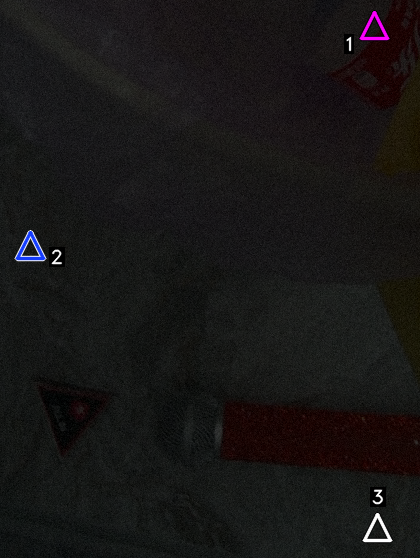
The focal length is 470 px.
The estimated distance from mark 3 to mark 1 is 34.0 centimetres.
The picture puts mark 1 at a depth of 16.2 centimetres.
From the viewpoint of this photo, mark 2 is 37.2 centimetres away.
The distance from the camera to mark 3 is 35.4 centimetres.
